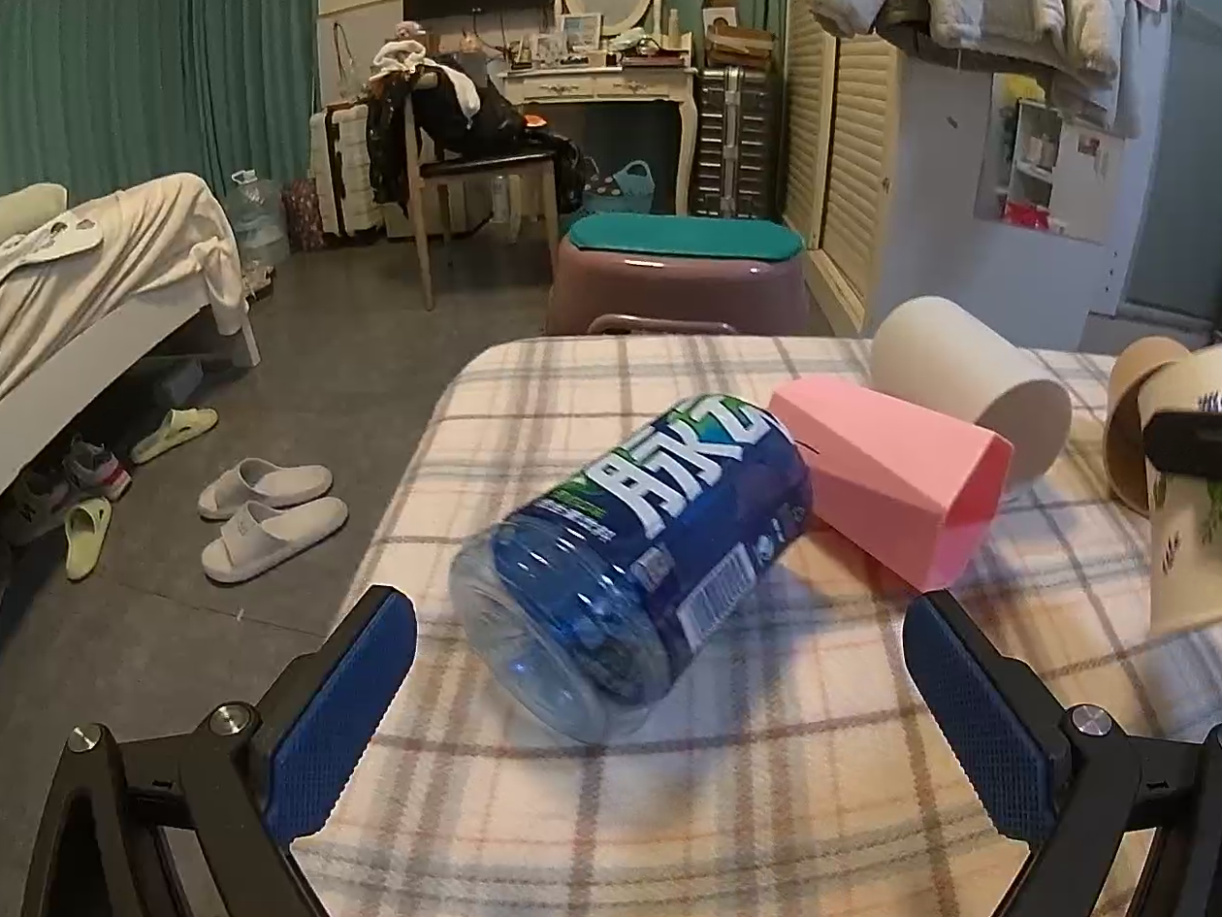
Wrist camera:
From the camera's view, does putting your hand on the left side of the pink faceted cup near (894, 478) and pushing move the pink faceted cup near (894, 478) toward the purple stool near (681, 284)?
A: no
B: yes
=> A
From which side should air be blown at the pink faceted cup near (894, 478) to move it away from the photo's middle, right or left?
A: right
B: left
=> B
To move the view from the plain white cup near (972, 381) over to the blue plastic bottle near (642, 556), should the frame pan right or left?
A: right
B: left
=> B
